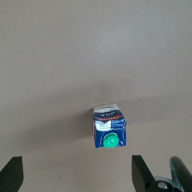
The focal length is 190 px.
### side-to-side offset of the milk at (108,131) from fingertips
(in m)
right 0.054 metres

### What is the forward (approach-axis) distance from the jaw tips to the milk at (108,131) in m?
0.228 metres

